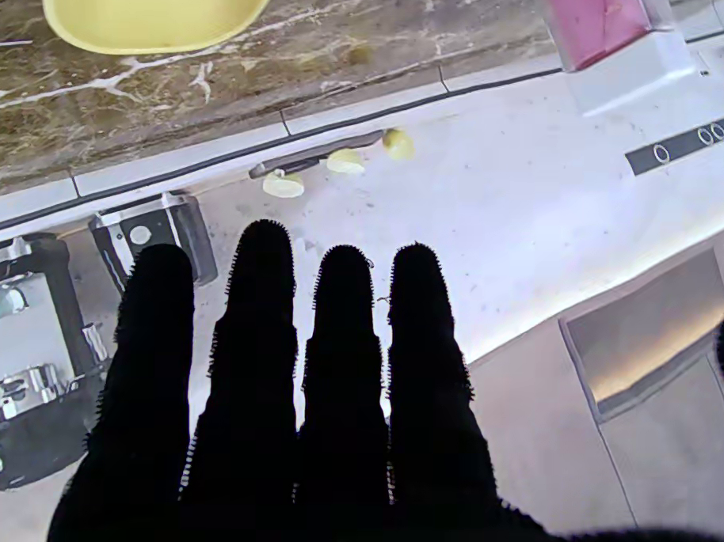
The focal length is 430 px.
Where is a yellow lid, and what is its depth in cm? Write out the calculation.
Pixel: (159, 11)
Edges: (44, 13), (260, 13)
Size in the image = 260 - 44 = 216 px
Actual size ~ 9.4 cm
Distance from the camera = focal length * actual size / size in the image = 430 * 9.4 / 216 = 18.7 cm
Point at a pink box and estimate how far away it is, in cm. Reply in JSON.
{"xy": [595, 11], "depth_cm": 28.0}
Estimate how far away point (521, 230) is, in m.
0.58
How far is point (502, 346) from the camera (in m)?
0.54
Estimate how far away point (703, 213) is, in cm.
69.4
